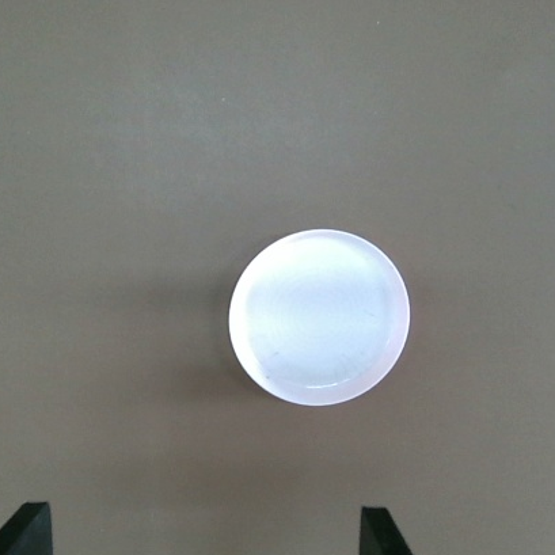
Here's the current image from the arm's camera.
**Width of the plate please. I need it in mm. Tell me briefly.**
My estimate is 185 mm.

